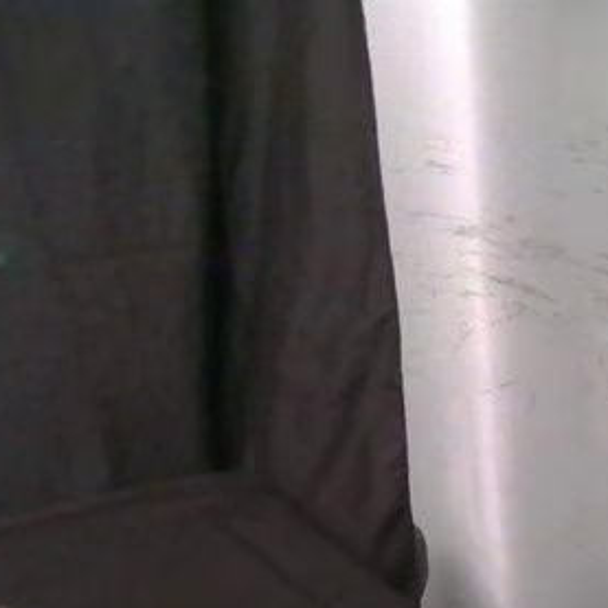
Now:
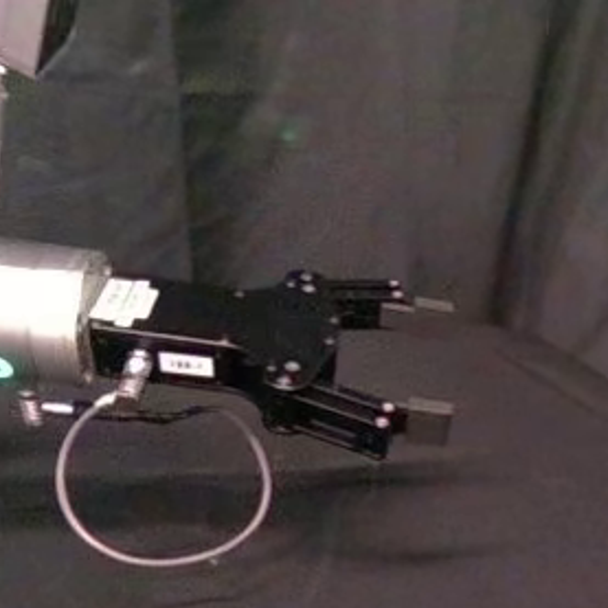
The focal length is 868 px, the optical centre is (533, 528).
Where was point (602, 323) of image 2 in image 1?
[334, 449]
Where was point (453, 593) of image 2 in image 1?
out of view
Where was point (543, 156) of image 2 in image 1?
[236, 290]
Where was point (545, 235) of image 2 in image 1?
[257, 368]
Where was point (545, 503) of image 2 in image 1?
out of view
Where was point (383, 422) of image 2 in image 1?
out of view
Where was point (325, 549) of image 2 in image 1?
out of view
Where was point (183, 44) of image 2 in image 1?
out of view
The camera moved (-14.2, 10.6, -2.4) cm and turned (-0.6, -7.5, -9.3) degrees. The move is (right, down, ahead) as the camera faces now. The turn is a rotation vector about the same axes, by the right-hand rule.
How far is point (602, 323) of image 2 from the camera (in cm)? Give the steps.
In image 1: (334, 449)
Lens distortion: small
Without the rotation = (334, 449) rotated by (0.6, 7.5, 9.3) degrees = (466, 420)
Shift in x = 466 − 602 = -136 px
Pixels from centre = 466 − 533 = -67 px
Depth = (focal length × move right − pixels from centre × move ahead) / shift = (868 × (-14.2) − (-67) × (-2.4)) / (-136) = (-12325.6 − 160.8) / (-136) = -12486.4 / (-136) = 91.8 cm
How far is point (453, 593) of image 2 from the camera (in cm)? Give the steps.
In image 1: out of view, so can't triangulate
Depth ≈ 41.6 cm
